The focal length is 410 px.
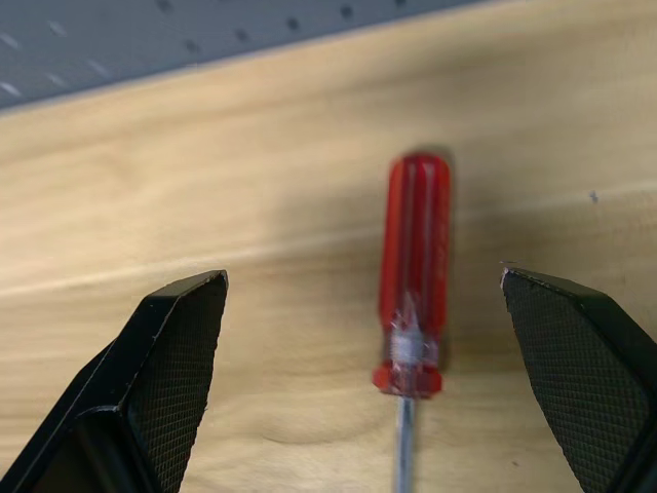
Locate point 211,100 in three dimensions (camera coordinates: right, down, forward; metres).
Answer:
(-0.057, -0.073, 0.199)

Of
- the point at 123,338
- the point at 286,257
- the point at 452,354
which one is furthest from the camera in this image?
the point at 286,257

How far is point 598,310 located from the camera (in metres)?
0.071

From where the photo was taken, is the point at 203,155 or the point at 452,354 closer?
the point at 452,354

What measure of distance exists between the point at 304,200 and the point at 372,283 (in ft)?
0.152

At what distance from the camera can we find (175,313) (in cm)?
7.1

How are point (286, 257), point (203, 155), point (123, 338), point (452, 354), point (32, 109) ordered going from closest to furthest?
point (123, 338) < point (452, 354) < point (286, 257) < point (203, 155) < point (32, 109)

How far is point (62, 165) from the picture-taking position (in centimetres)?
20.8

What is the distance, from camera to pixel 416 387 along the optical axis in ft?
0.423

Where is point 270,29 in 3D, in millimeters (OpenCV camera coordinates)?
(-27, -104, 192)

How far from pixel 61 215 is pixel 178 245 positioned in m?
0.071

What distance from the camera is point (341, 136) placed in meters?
0.177

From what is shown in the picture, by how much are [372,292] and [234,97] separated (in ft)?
0.388

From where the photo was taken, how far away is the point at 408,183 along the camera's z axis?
14.8 centimetres

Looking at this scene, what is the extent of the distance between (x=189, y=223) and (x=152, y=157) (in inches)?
1.73

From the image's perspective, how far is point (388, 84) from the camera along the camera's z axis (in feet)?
0.590

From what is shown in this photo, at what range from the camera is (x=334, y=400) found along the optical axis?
146 millimetres

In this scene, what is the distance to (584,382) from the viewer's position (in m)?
0.069

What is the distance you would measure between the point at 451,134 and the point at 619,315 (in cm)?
11.2

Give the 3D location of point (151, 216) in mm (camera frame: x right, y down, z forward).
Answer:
(-81, -14, 187)

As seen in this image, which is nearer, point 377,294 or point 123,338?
point 123,338

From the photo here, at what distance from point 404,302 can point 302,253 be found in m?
0.049
